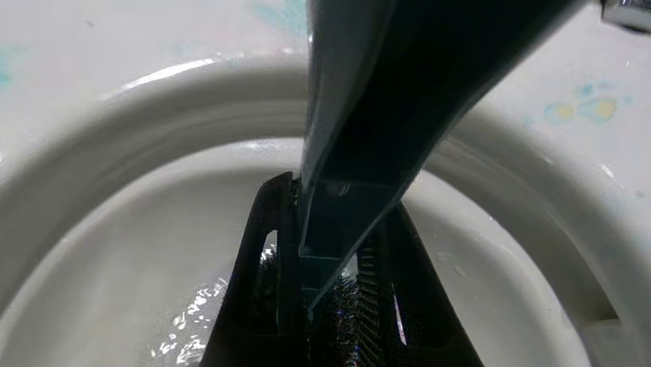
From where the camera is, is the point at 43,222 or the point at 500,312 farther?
the point at 500,312

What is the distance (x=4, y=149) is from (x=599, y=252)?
0.744 feet

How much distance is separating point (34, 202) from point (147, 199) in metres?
0.05

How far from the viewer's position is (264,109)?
0.696ft

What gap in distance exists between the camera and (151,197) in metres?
0.23

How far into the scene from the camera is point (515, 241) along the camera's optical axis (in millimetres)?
238

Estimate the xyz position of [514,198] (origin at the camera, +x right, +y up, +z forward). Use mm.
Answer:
(83, -7, 224)

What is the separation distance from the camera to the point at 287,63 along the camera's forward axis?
0.19 m

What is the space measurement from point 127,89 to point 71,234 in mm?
80

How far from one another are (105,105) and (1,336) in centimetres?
11.2

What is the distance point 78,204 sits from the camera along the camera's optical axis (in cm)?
20.7

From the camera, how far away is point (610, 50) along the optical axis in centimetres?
18.9

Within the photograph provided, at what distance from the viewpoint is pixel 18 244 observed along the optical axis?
188mm

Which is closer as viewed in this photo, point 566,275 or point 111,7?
point 111,7

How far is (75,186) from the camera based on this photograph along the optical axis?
0.20m

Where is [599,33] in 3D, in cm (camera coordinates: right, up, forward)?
(9.9, 5.4, 19.1)

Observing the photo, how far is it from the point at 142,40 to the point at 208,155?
0.07m

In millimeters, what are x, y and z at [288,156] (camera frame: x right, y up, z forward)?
(-18, 12, 233)

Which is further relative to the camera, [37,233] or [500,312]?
[500,312]

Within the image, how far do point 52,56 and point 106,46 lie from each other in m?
0.02

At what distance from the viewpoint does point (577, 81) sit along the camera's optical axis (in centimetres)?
18.4
